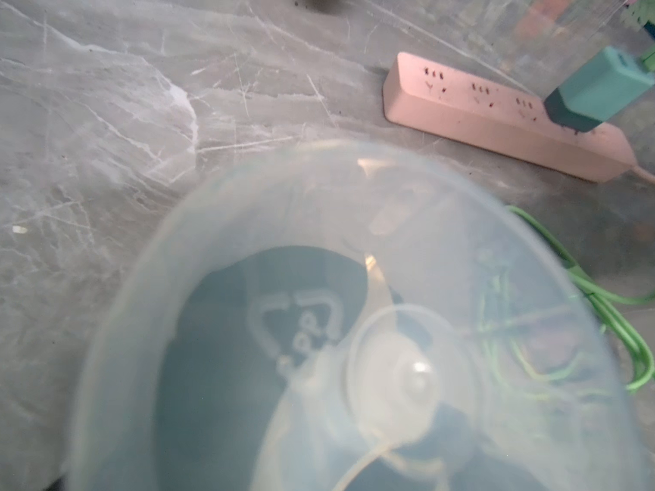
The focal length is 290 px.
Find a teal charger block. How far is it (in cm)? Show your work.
Position in the image: (613, 79)
Opposite edges: (580, 68), (615, 113)
Size in the image = sqrt((615 - 580)^2 + (113 - 68)^2) = 57 px
Physical size: about 4.3 cm
Depth = focal length * physical size / size in the image = 290 * 4.3 / 57 = 21.9 cm
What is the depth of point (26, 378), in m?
0.118
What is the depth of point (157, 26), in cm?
20.8
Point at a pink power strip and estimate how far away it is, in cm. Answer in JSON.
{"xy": [443, 101], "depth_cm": 21.6}
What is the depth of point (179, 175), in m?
0.169
